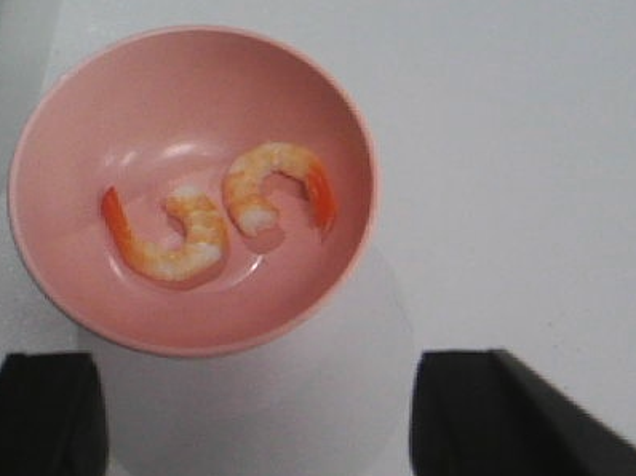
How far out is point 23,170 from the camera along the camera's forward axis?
0.910ft

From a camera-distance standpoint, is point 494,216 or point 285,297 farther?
point 494,216

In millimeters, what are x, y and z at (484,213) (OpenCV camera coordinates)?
(72, -11, 350)

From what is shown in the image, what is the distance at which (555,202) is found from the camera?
0.356m

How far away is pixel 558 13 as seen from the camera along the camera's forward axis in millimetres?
396

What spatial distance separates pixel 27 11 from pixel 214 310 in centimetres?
18.2

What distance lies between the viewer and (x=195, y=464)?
0.300 metres

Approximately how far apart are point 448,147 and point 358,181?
7.8 cm

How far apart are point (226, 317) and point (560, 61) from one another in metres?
0.204

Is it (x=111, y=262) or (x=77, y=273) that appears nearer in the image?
(x=77, y=273)

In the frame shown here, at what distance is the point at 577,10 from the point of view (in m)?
0.398

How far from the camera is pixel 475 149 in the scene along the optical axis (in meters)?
0.362

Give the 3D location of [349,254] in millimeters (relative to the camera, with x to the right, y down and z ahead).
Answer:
(11, 6, 283)

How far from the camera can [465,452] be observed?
9.6 cm

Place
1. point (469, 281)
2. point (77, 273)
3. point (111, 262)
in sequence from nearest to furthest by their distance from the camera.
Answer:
point (77, 273)
point (111, 262)
point (469, 281)

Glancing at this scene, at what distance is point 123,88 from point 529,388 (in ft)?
0.796

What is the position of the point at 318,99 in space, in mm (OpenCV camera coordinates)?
(0, -55, 310)

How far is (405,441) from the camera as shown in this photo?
0.311 m

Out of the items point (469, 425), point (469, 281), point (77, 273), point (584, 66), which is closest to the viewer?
point (469, 425)

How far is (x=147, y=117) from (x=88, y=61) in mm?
38

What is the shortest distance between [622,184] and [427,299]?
10.5 cm

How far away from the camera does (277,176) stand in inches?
13.15

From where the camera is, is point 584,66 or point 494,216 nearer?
point 494,216
